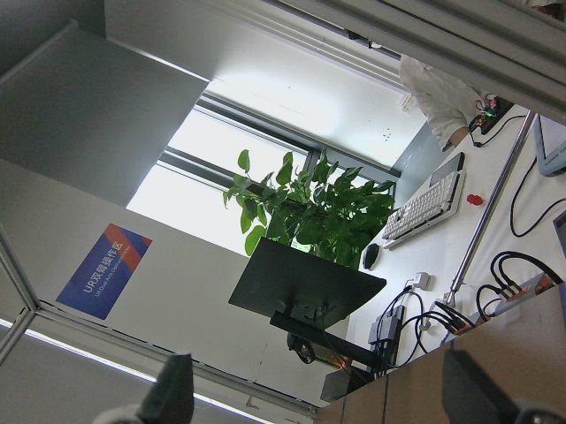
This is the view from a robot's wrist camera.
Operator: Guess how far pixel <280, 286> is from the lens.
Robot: 43.2 inches.
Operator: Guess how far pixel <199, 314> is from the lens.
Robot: 99.1 inches.
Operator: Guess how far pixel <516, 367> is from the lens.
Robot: 21.8 inches.
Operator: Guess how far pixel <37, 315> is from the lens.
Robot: 47.2 inches.
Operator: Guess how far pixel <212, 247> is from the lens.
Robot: 111.1 inches.
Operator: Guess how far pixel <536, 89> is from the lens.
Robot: 13.0 inches.
